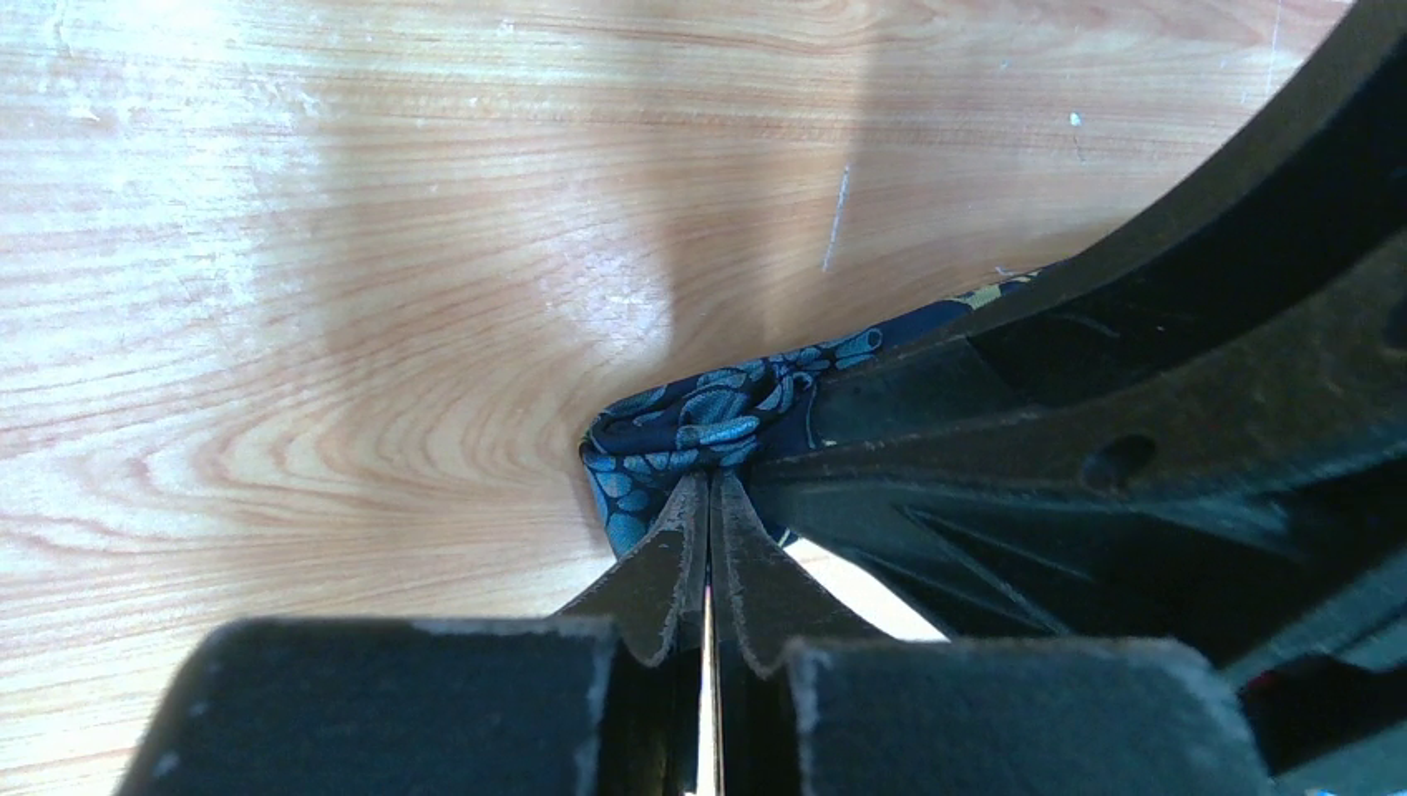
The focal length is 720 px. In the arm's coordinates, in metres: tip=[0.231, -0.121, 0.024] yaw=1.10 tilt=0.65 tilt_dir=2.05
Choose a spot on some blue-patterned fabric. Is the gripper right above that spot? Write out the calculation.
Blue-patterned fabric: pixel (696, 423)
Spot straight below the gripper: (677, 452)
Error right in the image ≈ -0.003 m
Error up in the image ≈ 0.015 m
Image right, in the arm's axes = (cos(yaw), sin(yaw)) = (cos(1.10), sin(1.10)) = (0.454, 0.891)
Image up, in the arm's axes = (-sin(yaw), cos(yaw)) = (-0.891, 0.454)
Move = error right × image right + error up × image up = -0.003 × (0.454, 0.891) + 0.015 × (-0.891, 0.454) = (-0.015, 0.004) m
New position = tip + move = (0.231, -0.121) + (-0.015, 0.004) = (0.216, -0.117) m
Distance to move = √((-0.015)² + 0.004²) = 0.016 m
Lined up (within 0.02 m)? 0.016 < 0.02, so yes
